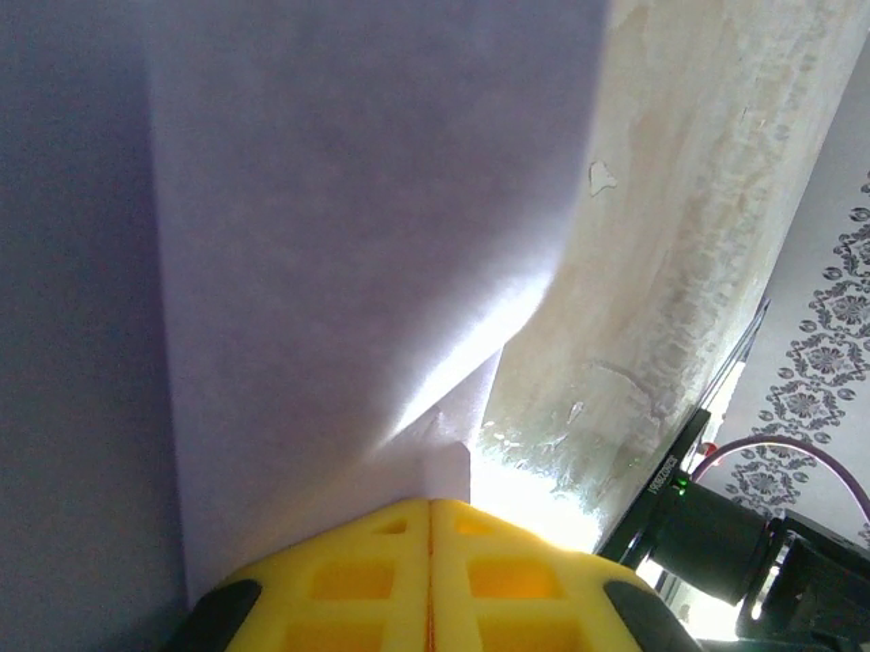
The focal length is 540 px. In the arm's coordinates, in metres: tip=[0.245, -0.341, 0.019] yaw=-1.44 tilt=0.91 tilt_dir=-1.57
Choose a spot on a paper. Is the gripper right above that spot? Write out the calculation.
Paper: pixel (354, 245)
Spot straight below the gripper: (409, 511)
Error right in the image ~ -0.010 m
Error up in the image ~ 0.055 m
Image right, in the arm's axes = (cos(yaw), sin(yaw)) = (cos(-1.44), sin(-1.44)) = (0.130, -0.991)
Image up, in the arm's axes = (-sin(yaw), cos(yaw)) = (0.991, 0.130)
Move = error right * image right + error up * image up = -0.010 * (0.130, -0.991) + 0.055 * (0.991, 0.130) = (0.053, 0.017) m
New position = tip + move = (0.245, -0.341) + (0.053, 0.017) = (0.298, -0.324) m
Length of the move = sqrt(0.053**2 + 0.017**2) = 0.056 m
Lined up (within 0.02 m)? 0.056 >= 0.02, so no
